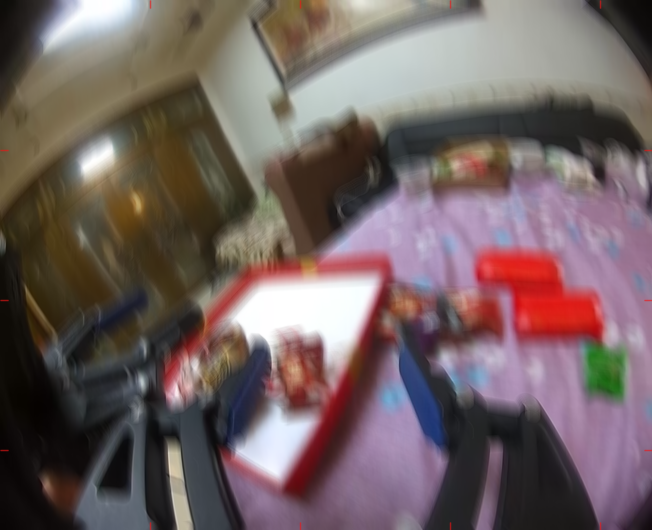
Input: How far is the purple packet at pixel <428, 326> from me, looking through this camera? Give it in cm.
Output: 20.3
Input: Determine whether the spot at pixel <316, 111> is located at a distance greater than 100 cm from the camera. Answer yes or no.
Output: Yes
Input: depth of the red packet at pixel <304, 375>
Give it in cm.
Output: 19.5
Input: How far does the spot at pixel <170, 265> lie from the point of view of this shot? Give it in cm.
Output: 251.6
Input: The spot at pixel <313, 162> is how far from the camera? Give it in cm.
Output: 132.0
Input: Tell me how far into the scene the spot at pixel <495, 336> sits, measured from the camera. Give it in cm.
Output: 19.0
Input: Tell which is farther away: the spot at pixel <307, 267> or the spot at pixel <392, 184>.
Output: spot at pixel <392, 184>
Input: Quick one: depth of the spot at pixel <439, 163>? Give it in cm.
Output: 52.7
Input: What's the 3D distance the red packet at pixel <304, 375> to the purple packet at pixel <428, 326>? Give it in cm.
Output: 11.3
